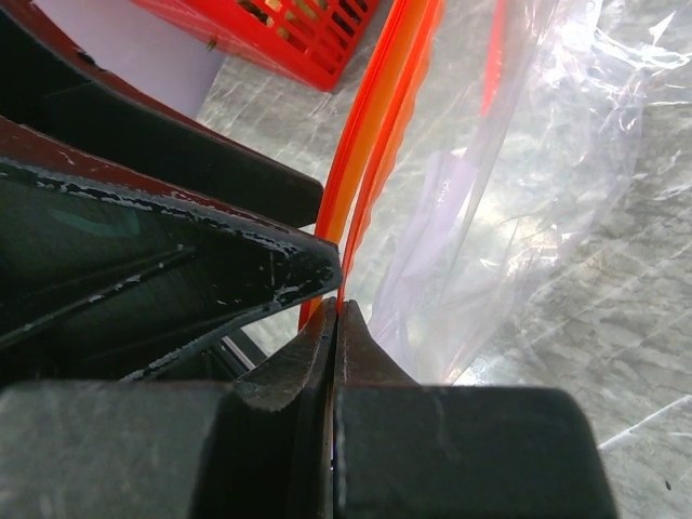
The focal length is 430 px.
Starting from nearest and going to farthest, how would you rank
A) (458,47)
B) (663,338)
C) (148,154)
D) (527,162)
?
(148,154) → (663,338) → (527,162) → (458,47)

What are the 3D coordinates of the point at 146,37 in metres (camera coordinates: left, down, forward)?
(0.275, -0.291, 0.558)

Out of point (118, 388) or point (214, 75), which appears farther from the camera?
point (214, 75)

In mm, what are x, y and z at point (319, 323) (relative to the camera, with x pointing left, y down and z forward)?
(10, 19, 119)

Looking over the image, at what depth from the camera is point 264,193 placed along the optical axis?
137mm

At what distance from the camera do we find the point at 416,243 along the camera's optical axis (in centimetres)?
38.8

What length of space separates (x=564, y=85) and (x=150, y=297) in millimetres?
355

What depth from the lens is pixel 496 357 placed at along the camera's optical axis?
33.2 cm

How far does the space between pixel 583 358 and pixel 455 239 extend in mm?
134

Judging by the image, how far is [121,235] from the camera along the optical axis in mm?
92

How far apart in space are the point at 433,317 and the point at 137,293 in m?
0.295

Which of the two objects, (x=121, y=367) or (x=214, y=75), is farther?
(x=214, y=75)

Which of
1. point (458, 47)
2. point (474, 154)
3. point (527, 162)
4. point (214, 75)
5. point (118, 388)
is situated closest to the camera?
point (118, 388)

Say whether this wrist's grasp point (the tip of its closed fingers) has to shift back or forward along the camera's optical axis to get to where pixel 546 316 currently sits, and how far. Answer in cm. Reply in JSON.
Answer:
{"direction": "forward", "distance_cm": 16.8}

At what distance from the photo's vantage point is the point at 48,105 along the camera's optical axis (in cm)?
11.4

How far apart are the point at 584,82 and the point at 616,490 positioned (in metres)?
0.296

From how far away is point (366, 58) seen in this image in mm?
460

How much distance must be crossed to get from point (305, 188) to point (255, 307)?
0.047 meters

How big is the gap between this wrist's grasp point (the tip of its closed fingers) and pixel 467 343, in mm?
226

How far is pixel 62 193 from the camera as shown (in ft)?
0.274

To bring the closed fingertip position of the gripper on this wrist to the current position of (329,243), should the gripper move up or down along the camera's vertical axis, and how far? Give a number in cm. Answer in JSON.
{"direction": "up", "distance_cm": 2.2}

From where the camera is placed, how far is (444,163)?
0.383 m

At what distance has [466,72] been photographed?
391 mm

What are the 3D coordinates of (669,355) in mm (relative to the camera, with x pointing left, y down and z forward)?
(-205, 64, 273)

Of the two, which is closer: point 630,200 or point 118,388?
point 118,388

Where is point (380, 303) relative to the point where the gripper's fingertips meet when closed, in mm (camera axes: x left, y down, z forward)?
(-30, 24, 247)

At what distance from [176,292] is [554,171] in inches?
12.39
